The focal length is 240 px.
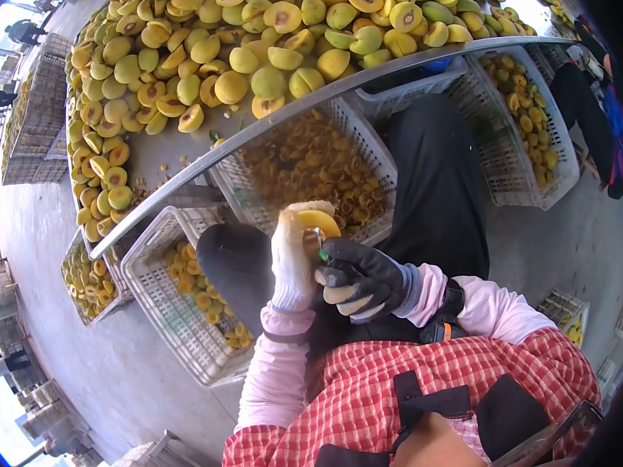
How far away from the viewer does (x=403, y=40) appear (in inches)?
11.30

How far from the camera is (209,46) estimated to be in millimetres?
305

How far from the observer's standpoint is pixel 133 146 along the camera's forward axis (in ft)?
1.36

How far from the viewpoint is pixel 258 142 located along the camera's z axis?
2.399 ft

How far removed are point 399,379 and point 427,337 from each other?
0.242ft

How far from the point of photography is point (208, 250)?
45.8cm

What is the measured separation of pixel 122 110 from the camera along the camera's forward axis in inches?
13.27

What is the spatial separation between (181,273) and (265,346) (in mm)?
638

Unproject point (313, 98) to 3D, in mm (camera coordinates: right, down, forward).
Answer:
(7, -201, 319)

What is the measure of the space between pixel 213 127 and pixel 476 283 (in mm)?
507

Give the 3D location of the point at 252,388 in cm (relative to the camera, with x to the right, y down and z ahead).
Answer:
(-8.2, 22.9, 29.2)

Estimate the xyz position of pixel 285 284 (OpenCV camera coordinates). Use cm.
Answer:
(-3.2, 6.2, 28.8)

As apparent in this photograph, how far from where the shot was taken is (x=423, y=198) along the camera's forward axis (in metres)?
0.33

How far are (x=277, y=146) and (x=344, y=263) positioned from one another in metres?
0.57

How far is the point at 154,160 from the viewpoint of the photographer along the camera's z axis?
406mm

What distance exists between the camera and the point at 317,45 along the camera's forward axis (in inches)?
12.35
